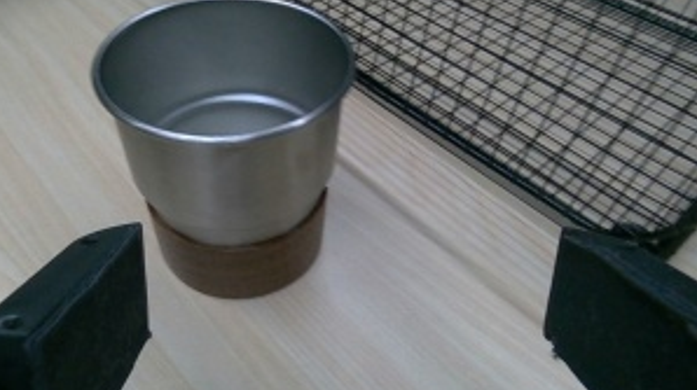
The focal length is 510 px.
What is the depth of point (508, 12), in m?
0.339
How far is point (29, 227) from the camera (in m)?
0.214
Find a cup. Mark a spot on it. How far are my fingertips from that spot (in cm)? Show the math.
Where the fingertips would meet: pixel (336, 242), depth ≈ 11.2 cm
Cup: pixel (223, 73), depth ≈ 19.8 cm
Ahead = object depth - fingertip depth = 19.8 - 11.2 = 8.6 cm
Right of the fingertips ≈ -3.7 cm
Down from the fingertips ≈ -6.1 cm
Distance = sqrt(ahead^2 + right^2 + down^2) = sqrt(8.6^2 + (-3.7)^2 + (-6.1)^2) = 11.2 cm
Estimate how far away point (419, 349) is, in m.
0.183
